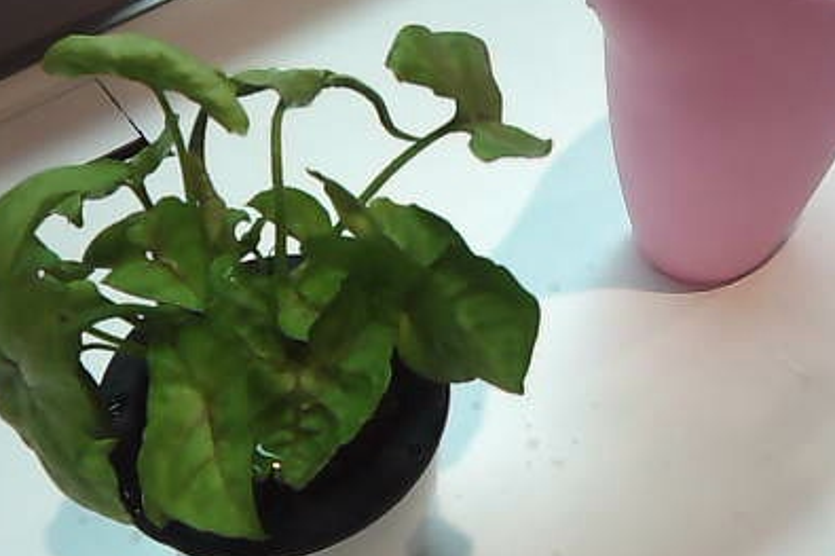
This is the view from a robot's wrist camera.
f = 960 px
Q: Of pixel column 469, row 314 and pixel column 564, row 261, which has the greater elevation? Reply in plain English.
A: Of pixel column 469, row 314 and pixel column 564, row 261, pixel column 469, row 314 is higher.
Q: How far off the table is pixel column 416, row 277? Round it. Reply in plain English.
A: Relative to the table, the height of pixel column 416, row 277 is 21cm.
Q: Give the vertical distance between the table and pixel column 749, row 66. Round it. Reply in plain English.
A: Measured up from the table, pixel column 749, row 66 is at 16cm.
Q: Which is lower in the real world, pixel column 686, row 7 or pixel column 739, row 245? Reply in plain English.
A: The one that's lower is pixel column 739, row 245.
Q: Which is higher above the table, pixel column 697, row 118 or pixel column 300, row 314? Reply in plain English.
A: The one that's higher is pixel column 300, row 314.
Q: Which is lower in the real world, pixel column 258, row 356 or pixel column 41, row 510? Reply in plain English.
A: Of pixel column 258, row 356 and pixel column 41, row 510, pixel column 41, row 510 is lower.
